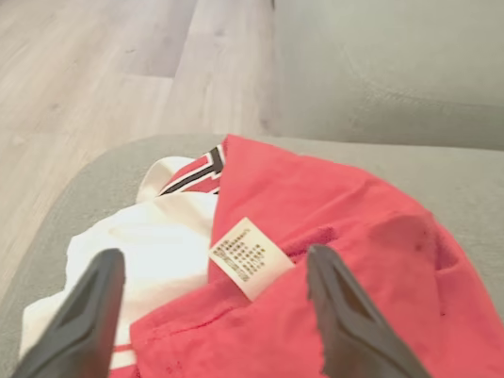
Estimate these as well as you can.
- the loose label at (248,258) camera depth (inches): 8.1
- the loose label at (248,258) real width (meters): 0.030
